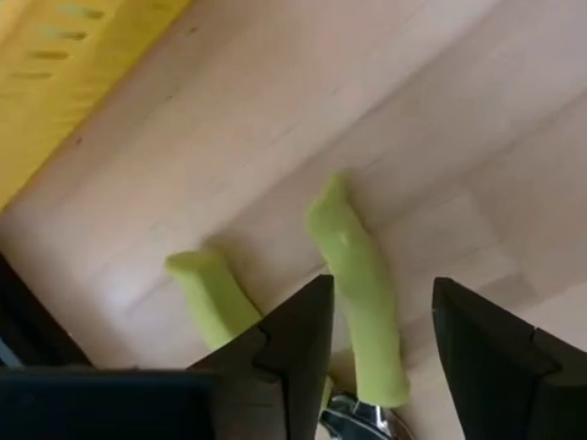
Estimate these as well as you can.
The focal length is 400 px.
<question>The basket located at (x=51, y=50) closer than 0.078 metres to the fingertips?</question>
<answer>No.</answer>
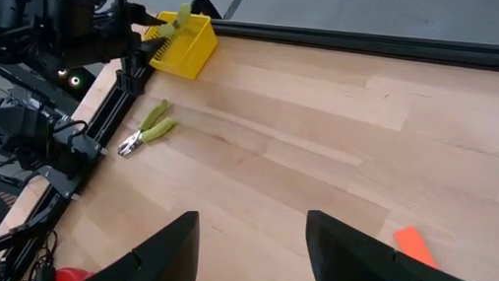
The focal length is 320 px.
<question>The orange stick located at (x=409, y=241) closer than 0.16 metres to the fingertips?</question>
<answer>No.</answer>
